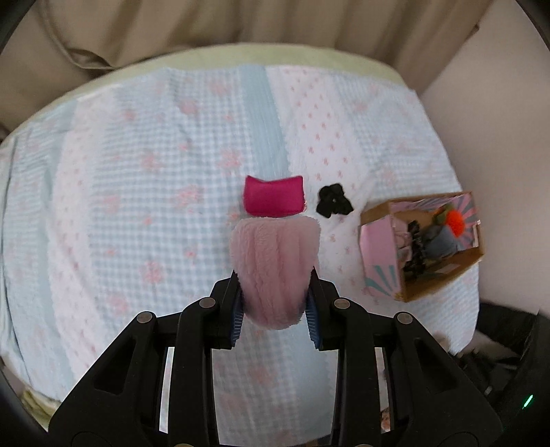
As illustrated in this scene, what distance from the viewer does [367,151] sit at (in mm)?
432

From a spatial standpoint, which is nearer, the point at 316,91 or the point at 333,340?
the point at 333,340

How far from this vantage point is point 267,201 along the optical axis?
1.107 feet

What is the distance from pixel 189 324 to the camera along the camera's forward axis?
0.205 feet

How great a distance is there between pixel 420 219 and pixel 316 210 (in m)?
0.26

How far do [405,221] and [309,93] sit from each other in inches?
14.54

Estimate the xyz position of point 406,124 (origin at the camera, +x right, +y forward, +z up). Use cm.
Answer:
(37.7, 48.4, 25.4)

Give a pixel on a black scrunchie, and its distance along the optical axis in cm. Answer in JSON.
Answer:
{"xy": [333, 200], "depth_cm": 37.7}

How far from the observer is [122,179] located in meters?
0.34

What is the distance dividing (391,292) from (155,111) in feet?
1.93

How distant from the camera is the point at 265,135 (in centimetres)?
40.2

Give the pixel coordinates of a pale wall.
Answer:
(498,102)

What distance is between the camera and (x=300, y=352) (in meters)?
0.31

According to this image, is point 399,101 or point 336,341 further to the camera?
point 399,101

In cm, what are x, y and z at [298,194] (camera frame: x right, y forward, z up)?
(3.9, 34.4, 3.1)

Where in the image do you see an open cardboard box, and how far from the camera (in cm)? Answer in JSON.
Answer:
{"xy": [421, 246], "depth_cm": 35.5}

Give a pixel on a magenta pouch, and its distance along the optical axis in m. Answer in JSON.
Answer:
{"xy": [274, 201], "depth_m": 0.338}

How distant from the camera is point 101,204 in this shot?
31.8cm

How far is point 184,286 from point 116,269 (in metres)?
0.14

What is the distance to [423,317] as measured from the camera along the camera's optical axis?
0.35m
